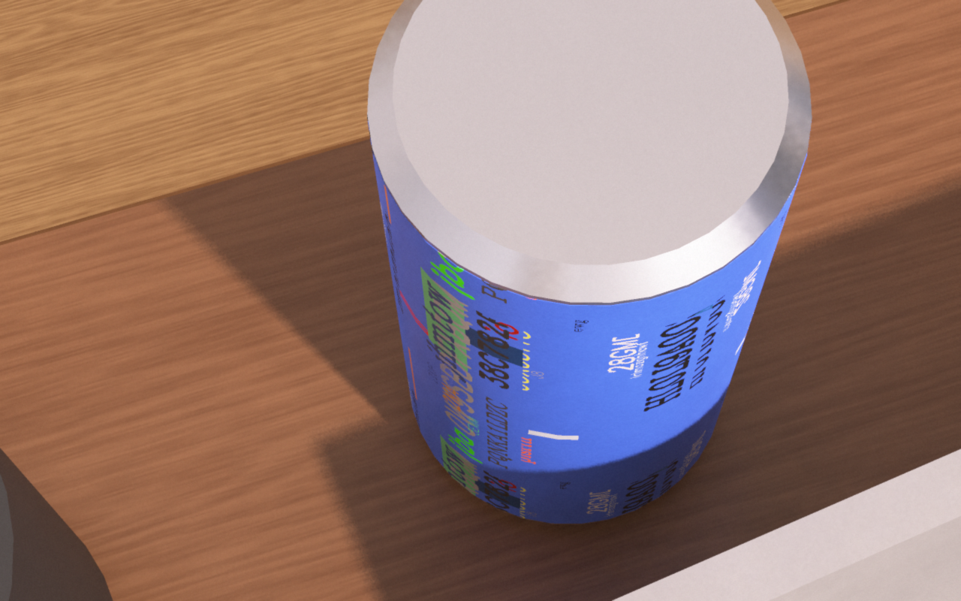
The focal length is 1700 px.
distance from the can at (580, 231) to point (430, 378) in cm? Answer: 7.1 cm.
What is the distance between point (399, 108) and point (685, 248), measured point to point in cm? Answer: 4.7 cm.
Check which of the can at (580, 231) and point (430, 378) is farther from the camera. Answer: Point (430, 378).
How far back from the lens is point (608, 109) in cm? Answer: 24.7 cm.
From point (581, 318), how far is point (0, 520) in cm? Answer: 9.8 cm.
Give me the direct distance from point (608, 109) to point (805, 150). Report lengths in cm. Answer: 2.9 cm.
